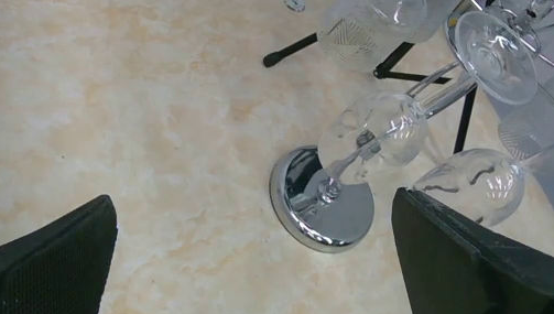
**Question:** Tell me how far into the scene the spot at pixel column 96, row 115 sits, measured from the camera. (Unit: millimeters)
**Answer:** 555 mm.

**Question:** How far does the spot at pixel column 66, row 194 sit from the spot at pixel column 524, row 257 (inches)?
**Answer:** 19.0 in.

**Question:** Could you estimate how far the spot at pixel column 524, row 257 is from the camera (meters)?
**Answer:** 0.095 m.

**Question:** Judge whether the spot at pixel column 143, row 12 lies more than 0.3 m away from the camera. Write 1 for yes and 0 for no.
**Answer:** 1

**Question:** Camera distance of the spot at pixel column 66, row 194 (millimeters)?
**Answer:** 494 mm.

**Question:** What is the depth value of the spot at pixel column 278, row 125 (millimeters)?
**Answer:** 669 mm.

